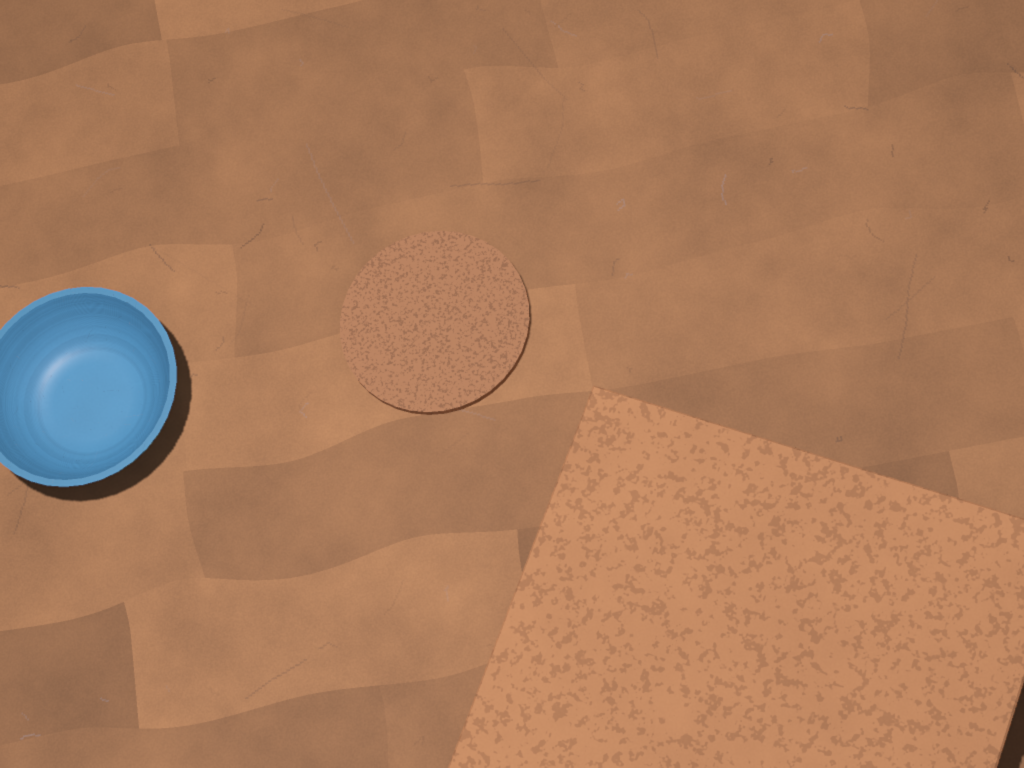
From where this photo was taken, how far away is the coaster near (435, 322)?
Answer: 38 inches.
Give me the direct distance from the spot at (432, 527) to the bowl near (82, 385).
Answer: 7 inches.
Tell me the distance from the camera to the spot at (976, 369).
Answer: 36 inches.
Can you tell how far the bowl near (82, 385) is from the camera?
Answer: 39 inches.
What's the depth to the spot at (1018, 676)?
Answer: 33 inches.
